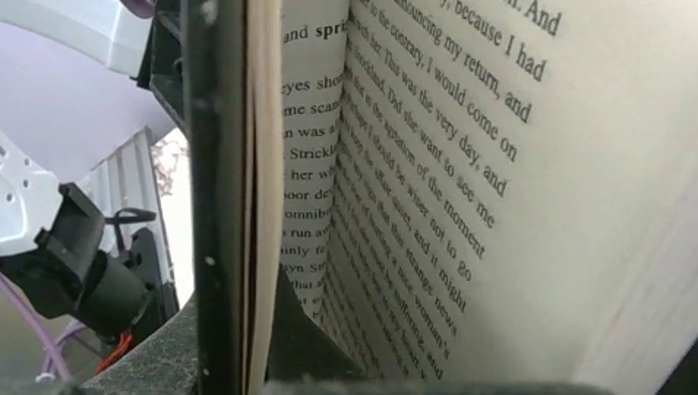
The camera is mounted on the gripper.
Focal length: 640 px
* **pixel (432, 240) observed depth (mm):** 128
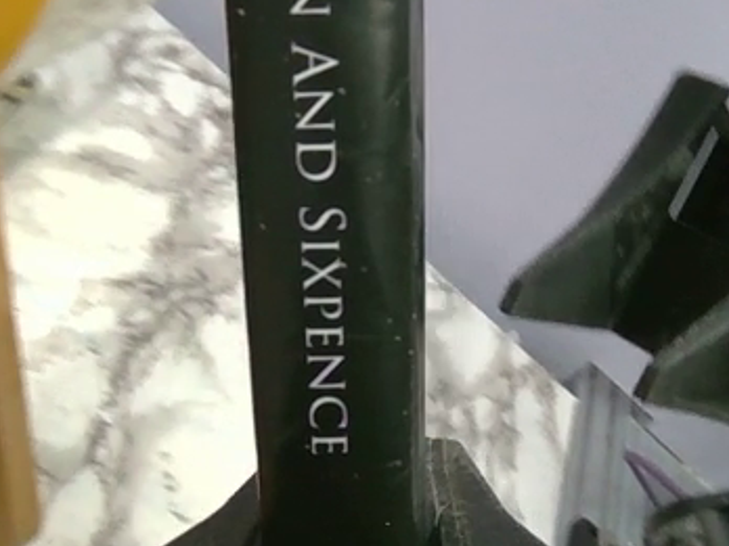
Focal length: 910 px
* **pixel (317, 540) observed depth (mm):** 92
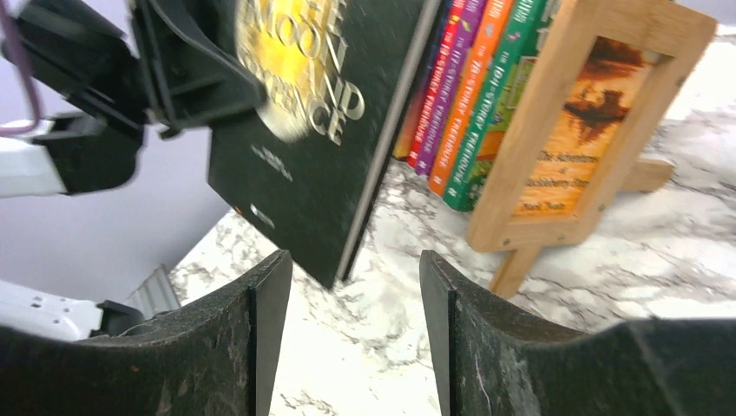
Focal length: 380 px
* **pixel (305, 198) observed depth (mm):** 237
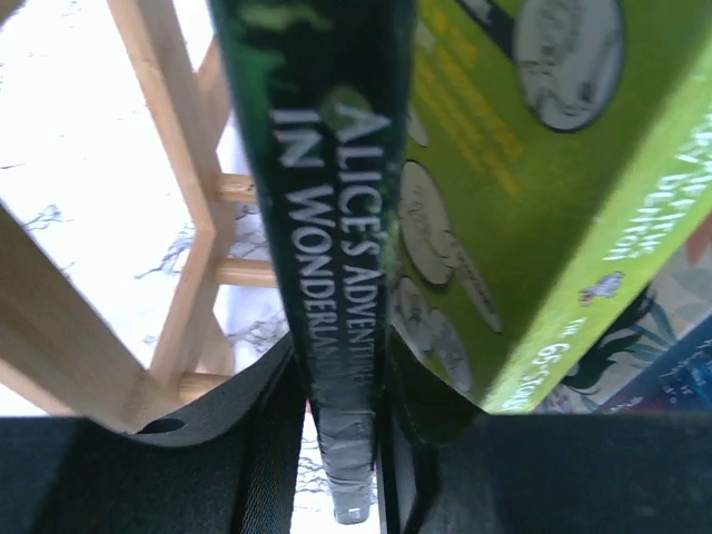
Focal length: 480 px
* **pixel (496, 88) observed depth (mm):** 88
